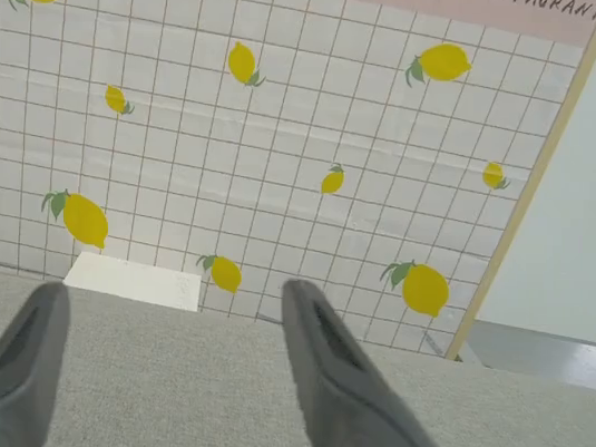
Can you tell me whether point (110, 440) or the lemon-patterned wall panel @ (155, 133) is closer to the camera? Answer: point (110, 440)
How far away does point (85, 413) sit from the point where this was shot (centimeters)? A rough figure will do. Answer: 28 cm
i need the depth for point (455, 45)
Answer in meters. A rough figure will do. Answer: 0.87 m
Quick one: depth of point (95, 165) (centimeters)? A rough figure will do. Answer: 86 cm
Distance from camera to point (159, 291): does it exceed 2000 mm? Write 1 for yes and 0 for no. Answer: 0
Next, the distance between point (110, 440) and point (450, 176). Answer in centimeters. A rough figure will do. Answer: 77 cm
